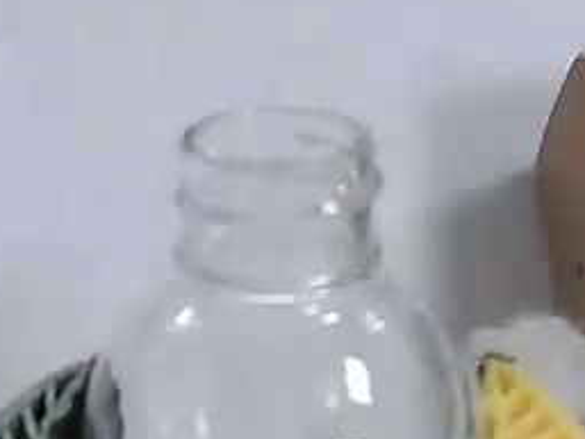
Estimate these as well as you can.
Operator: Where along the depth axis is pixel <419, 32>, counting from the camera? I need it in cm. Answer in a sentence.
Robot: The camera is separated from pixel <419, 32> by 33.6cm.
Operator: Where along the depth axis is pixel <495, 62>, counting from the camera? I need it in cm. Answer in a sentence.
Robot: The camera is separated from pixel <495, 62> by 33.2cm.
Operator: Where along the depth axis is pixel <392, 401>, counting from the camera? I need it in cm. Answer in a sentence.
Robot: The camera is separated from pixel <392, 401> by 11.1cm.
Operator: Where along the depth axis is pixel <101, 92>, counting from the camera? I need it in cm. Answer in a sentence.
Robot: The camera is separated from pixel <101, 92> by 32.4cm.
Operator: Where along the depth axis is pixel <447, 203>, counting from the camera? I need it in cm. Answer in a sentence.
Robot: The camera is separated from pixel <447, 203> by 30.8cm.
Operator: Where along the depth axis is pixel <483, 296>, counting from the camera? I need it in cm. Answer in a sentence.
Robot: The camera is separated from pixel <483, 296> by 29.3cm.
